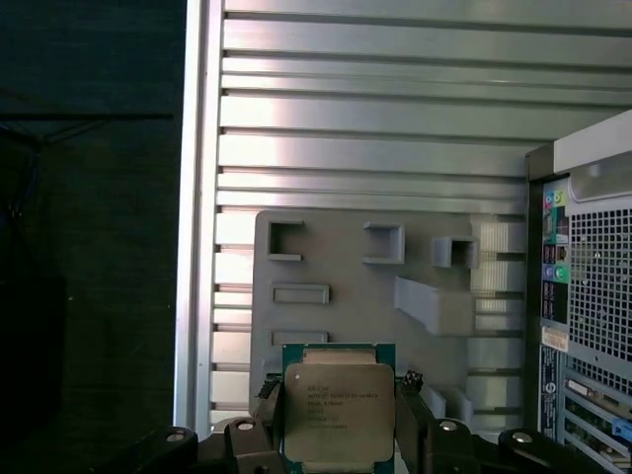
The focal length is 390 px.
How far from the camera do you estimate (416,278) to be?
39.2cm

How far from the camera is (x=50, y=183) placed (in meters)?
1.22

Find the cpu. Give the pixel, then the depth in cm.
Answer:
(338, 407), 15.1 cm

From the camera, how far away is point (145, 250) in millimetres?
1213

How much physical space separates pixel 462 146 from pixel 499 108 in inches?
2.20

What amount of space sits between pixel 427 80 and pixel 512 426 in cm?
36.6

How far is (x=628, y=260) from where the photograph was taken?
281mm

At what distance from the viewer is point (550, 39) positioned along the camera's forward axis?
1.319ft

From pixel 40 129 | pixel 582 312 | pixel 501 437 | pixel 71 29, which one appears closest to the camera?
pixel 501 437

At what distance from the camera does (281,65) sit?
1.303 feet

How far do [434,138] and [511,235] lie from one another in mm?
127

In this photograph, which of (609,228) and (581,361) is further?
(581,361)

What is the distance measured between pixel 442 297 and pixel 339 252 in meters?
0.15

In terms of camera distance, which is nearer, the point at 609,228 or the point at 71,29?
the point at 609,228

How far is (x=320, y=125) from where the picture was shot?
39.7cm

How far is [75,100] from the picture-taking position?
48.15 inches

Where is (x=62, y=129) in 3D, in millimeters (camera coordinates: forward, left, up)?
(1134, 738, 330)

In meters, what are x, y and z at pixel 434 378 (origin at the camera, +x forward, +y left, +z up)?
(0.391, -0.121, -0.137)

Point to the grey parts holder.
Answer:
(395,259)
